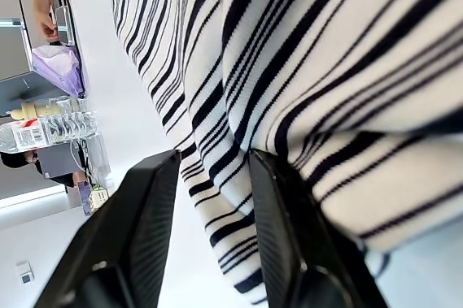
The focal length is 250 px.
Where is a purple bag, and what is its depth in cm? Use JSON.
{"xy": [57, 67], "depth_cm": 58.2}
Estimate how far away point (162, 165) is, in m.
0.079
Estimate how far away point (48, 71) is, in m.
0.589
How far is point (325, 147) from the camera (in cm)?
6.3
